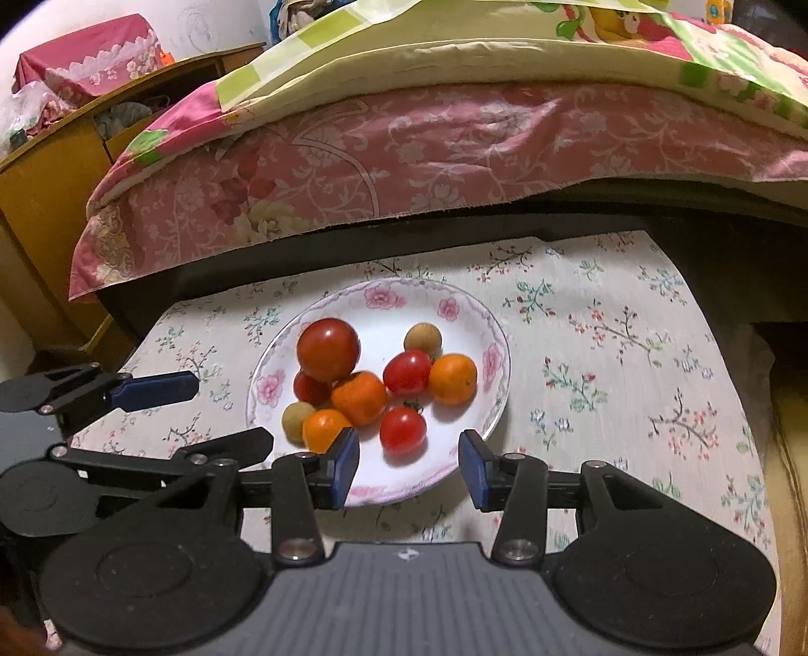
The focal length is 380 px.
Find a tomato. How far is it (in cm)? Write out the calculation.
Location: (405, 374)
Edges: (384, 368), (429, 376)
Size in the image = sqrt((429 - 384)**2 + (376 - 368)**2) = 46 px
Real size ~ 2.9 cm
Depth = focal length * real size / size in the image = 380 * 2.9 / 46 = 24.0 cm
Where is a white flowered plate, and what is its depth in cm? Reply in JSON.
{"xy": [380, 308], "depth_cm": 29.6}
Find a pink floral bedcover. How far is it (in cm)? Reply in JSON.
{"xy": [408, 151], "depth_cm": 27.9}
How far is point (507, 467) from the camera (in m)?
0.10
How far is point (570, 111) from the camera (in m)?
0.23
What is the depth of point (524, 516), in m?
0.07
